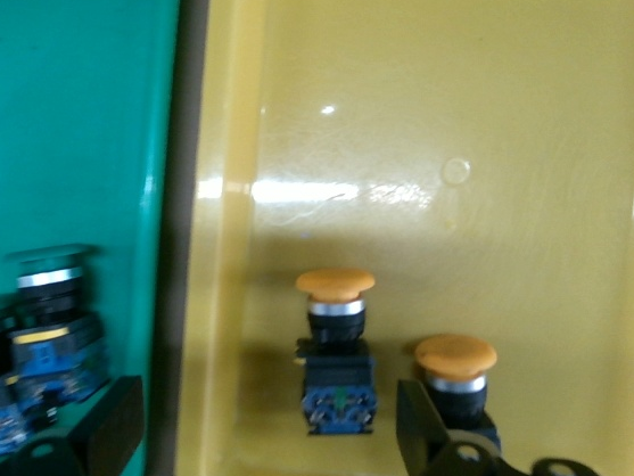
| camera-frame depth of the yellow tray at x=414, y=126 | 0.238 m |
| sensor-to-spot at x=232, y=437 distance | 0.244 m |
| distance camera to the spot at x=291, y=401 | 0.246 m |
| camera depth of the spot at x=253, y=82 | 0.226 m |
